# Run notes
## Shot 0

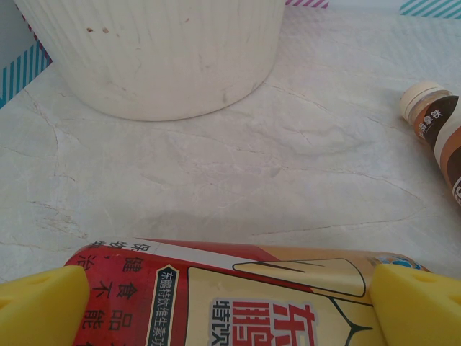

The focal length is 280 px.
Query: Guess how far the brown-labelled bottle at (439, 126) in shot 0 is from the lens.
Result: The distance between the lens and the brown-labelled bottle at (439, 126) in shot 0 is 0.192 meters.
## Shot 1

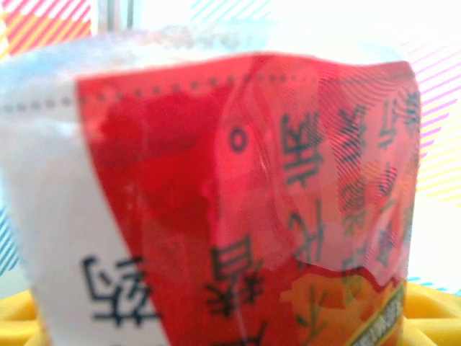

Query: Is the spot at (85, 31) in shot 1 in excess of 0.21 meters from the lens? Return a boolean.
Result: True
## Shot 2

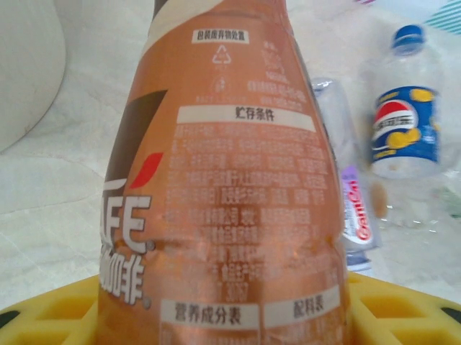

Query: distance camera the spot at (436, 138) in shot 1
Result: The depth of the spot at (436, 138) in shot 1 is 0.250 meters.
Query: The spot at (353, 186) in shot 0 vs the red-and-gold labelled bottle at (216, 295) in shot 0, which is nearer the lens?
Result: Between the spot at (353, 186) in shot 0 and the red-and-gold labelled bottle at (216, 295) in shot 0, the one that comes first in depth is the red-and-gold labelled bottle at (216, 295) in shot 0.
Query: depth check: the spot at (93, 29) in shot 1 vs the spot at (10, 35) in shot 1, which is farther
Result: Of the spot at (93, 29) in shot 1 and the spot at (10, 35) in shot 1, the one sitting further away is the spot at (93, 29) in shot 1.
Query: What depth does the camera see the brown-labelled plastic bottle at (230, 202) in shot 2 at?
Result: The brown-labelled plastic bottle at (230, 202) in shot 2 sits 0.049 meters from the camera.
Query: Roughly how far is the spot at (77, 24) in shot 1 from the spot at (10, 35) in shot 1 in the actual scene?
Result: Straight-line distance, the spot at (77, 24) in shot 1 to the spot at (10, 35) in shot 1: 0.065 meters.
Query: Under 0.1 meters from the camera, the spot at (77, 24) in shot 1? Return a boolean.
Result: False
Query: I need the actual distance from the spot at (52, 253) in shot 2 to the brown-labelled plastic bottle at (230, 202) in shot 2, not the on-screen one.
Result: The vector from the spot at (52, 253) in shot 2 to the brown-labelled plastic bottle at (230, 202) in shot 2 has a length of 0.220 meters.
